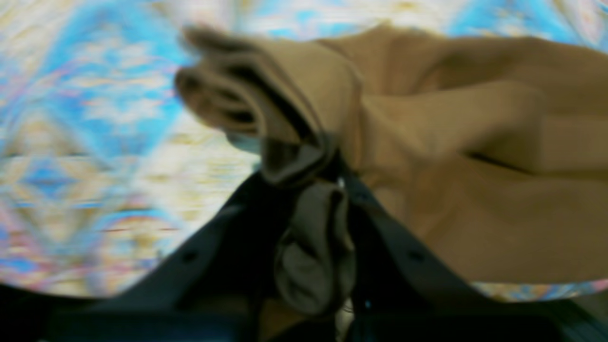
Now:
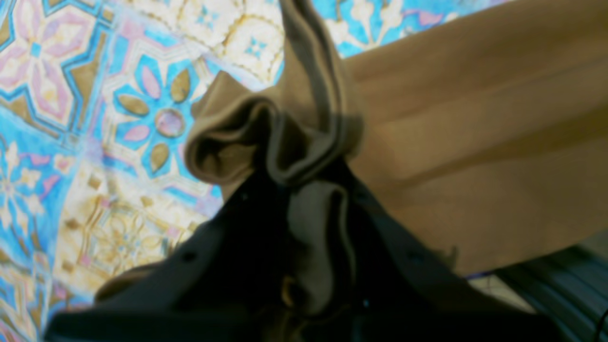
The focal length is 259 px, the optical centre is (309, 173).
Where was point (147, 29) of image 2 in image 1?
out of view
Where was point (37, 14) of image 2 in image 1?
out of view
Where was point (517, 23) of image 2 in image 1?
out of view
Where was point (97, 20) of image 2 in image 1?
out of view
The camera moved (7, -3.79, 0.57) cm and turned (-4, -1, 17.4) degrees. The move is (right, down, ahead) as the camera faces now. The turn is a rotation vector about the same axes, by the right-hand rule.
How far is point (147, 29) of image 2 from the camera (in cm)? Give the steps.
Same point in image 1: out of view, so can't triangulate
Depth by eye: about 14.2 cm
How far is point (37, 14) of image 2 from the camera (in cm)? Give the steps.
Same point in image 1: out of view, so can't triangulate
Depth by eye: about 14.0 cm
